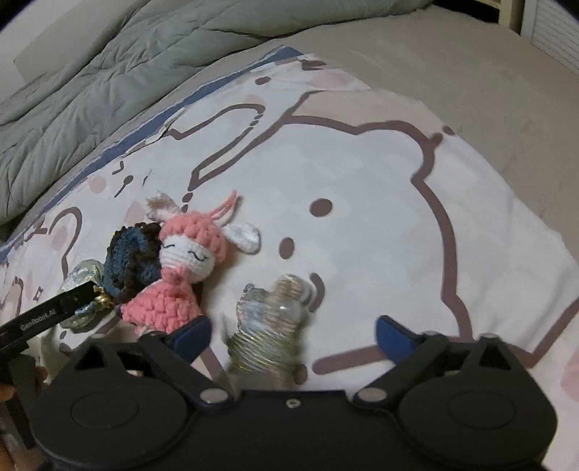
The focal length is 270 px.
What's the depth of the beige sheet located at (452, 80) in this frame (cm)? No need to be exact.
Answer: 30
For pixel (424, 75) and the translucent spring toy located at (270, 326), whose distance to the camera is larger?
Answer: pixel (424, 75)
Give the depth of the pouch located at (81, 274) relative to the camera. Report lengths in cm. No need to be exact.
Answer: 21
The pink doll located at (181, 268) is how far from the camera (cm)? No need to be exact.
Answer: 18
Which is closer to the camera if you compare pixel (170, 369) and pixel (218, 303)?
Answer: pixel (170, 369)
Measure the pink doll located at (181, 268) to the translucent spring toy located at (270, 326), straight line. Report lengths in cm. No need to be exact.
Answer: 8
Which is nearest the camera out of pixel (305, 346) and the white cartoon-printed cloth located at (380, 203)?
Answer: pixel (305, 346)
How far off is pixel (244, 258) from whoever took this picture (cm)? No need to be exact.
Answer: 22
